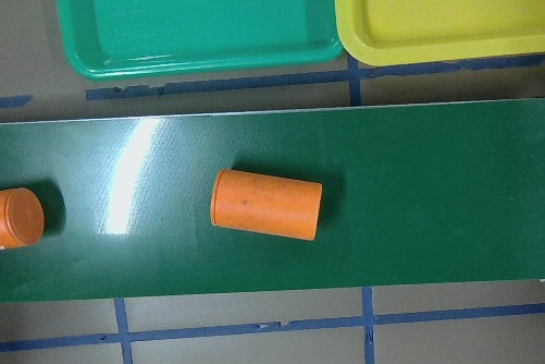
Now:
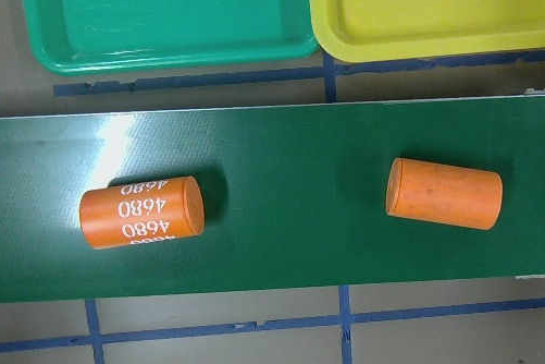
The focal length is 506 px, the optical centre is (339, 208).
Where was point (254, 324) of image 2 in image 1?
[278, 324]
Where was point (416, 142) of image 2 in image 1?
[440, 145]
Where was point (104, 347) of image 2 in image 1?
[133, 345]
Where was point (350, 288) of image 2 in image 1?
[374, 289]
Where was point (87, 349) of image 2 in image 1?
[116, 347]
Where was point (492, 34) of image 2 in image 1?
[517, 36]
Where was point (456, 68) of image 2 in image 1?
[480, 70]
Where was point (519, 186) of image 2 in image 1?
[544, 189]
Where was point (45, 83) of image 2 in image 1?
[78, 88]
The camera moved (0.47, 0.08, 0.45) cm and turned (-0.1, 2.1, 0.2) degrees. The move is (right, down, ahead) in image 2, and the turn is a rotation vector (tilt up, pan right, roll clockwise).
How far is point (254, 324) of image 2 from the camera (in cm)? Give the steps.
Match in image 1: (278, 324)
Lens distortion: small
With the camera's turn undone = (278, 324) rotated by (0.1, -2.1, -0.2) degrees = (260, 324)
Shift in x = 260 − 254 = 6 px, too small to triangulate
Depth by eye ≈ 50.0 cm
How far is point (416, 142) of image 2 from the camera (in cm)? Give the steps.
Match in image 1: (440, 145)
Lens distortion: small
With the camera's turn undone = (440, 145) rotated by (0.1, -2.1, -0.2) degrees = (421, 144)
Shift in x = 421 − 416 = 5 px, too small to triangulate
Depth by eye ≈ 40.7 cm
